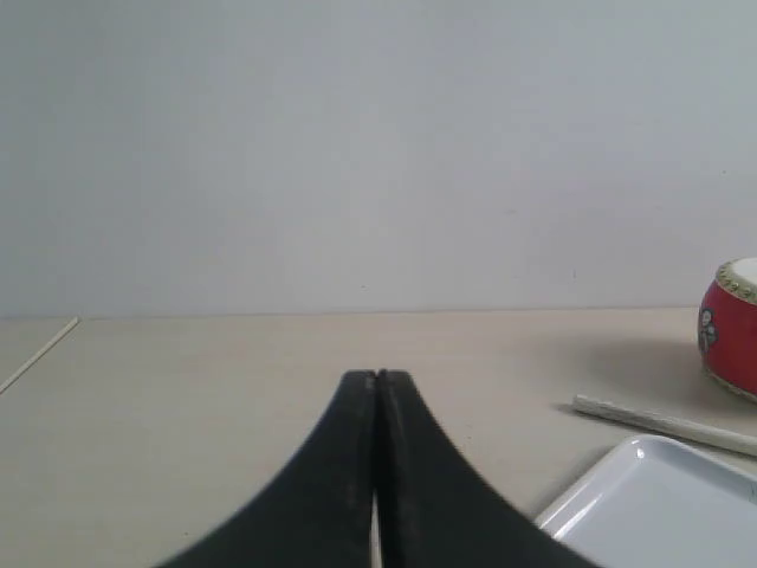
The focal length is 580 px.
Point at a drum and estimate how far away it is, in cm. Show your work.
Location: (729, 304)
Edges: (727, 263), (727, 386)
Apparent span = 386 - 263 = 123 px
True span ≈ 11.2 cm
Depth = focal length * true span / apparent span = 580 * 11.2 / 123 = 52.8 cm
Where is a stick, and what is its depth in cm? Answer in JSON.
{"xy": [722, 438], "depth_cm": 47.4}
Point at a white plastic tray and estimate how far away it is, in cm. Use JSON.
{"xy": [658, 503], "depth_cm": 40.7}
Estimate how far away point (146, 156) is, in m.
0.65
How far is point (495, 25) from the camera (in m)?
0.60
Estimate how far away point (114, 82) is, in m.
0.62
